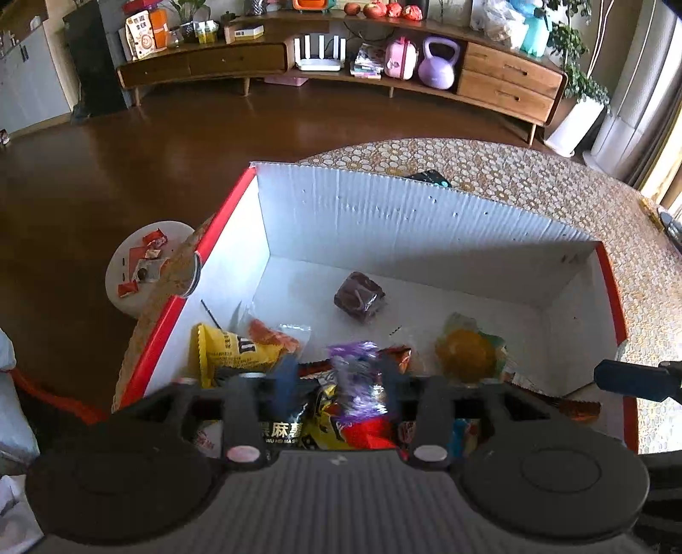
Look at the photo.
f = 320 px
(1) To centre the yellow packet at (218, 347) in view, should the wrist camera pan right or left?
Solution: left
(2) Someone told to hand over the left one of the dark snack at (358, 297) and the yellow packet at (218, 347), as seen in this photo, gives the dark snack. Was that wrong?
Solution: yes
